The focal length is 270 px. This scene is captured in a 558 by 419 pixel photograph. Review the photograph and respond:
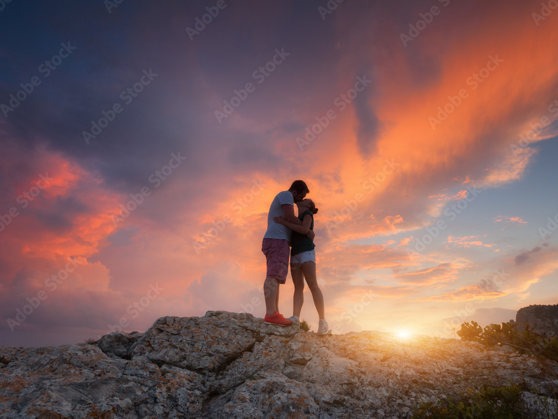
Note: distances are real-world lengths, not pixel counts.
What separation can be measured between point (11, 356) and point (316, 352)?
19.3 feet

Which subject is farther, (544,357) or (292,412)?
(544,357)

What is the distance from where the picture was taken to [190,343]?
20.6 feet

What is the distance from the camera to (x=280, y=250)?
24.5ft

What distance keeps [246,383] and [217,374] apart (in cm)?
130

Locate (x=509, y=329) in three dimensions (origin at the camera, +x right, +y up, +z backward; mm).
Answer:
(4939, -2611, -5556)

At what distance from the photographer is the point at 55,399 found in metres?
3.86

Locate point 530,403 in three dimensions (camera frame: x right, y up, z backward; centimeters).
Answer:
(406, -317, -418)

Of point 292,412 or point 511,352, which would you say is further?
point 511,352

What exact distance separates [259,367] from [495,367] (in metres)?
4.88

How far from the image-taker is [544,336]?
16.9ft

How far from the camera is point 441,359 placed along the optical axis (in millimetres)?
5776

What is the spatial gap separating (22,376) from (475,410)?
708 centimetres

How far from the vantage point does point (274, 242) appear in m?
7.59

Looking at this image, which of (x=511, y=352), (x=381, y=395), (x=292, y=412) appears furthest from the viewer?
(x=511, y=352)

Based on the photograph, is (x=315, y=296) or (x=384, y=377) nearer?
(x=384, y=377)

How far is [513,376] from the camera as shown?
5.05 m

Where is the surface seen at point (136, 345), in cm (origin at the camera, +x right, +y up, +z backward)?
(-322, -314, -626)

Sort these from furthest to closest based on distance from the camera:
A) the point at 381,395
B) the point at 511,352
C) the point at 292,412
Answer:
the point at 511,352
the point at 381,395
the point at 292,412

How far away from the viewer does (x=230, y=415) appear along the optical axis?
403 cm

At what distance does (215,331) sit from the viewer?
6703mm

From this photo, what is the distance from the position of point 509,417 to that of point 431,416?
41.2 inches

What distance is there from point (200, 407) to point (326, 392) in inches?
86.7
